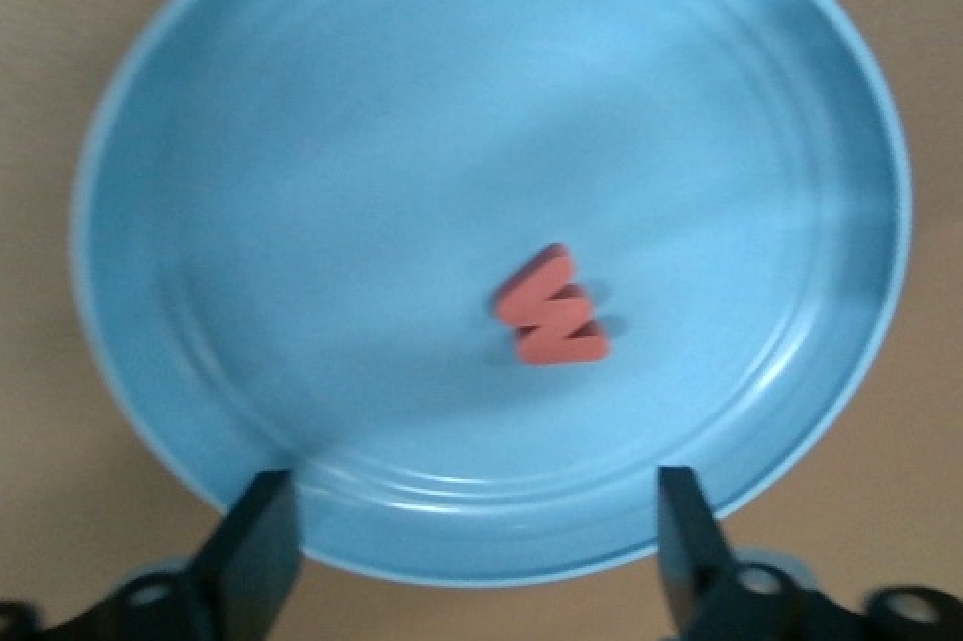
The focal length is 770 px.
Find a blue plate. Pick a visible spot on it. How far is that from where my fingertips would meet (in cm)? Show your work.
Where the fingertips would meet: at (478, 491), depth: about 16.4 cm
Blue plate: at (465, 66), depth: about 17.9 cm
Ahead = object depth - fingertip depth = 17.9 - 16.4 = 1.5 cm
Right of the fingertips: about -0.4 cm
Down from the fingertips: about -9.4 cm
Total distance = sqrt(ahead^2 + right^2 + down^2) = sqrt(1.5^2 + (-0.4)^2 + (-9.4)^2) = 9.5 cm
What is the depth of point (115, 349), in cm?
18.1
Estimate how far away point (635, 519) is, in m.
0.230
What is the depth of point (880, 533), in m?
0.270
